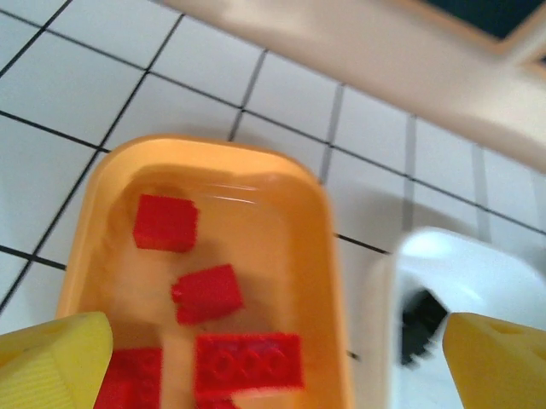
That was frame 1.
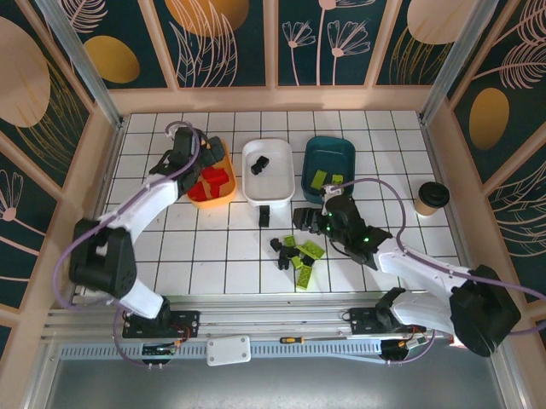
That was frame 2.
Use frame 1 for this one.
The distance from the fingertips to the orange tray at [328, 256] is 14 cm.
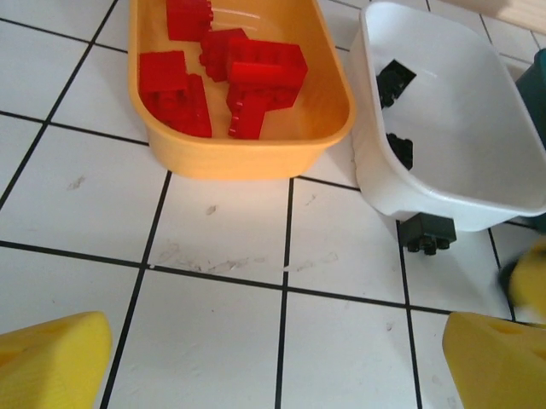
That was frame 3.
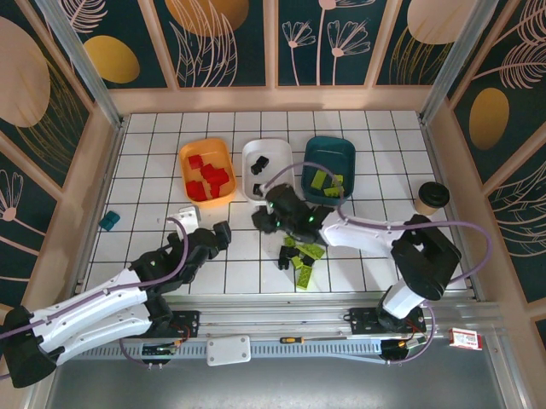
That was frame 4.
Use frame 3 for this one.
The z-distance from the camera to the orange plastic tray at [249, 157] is 23 cm.
